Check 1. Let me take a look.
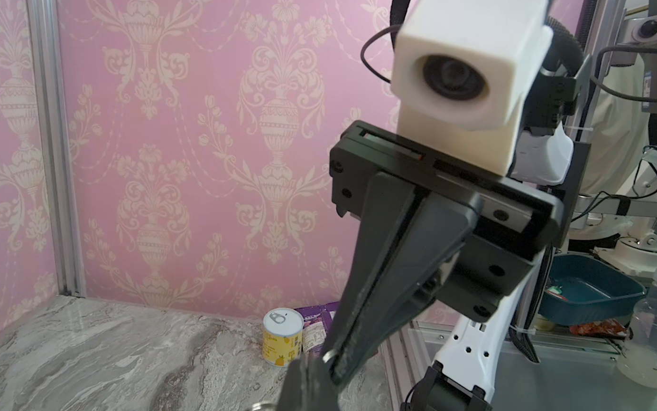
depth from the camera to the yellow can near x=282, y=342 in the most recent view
57.1 centimeters
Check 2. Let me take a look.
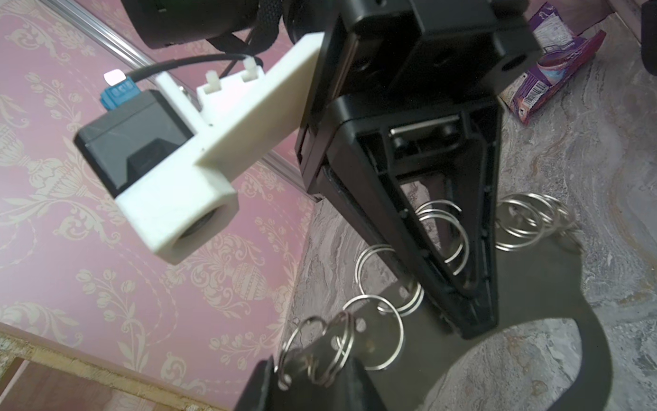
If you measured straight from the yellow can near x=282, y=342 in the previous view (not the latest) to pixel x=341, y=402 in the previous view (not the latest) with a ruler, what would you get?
12.9 centimeters
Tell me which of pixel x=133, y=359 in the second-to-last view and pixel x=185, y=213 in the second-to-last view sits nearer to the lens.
Pixel x=133, y=359 in the second-to-last view
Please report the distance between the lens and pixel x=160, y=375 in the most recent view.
59.2 centimeters
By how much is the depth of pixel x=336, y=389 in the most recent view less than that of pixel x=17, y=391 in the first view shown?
37.6 centimeters
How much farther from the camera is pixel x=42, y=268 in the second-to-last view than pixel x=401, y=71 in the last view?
56.4 centimeters
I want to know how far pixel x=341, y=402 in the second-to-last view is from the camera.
53.1 centimeters
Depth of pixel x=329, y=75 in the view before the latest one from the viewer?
61.1 centimeters
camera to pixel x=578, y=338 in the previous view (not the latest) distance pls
74.5 centimeters
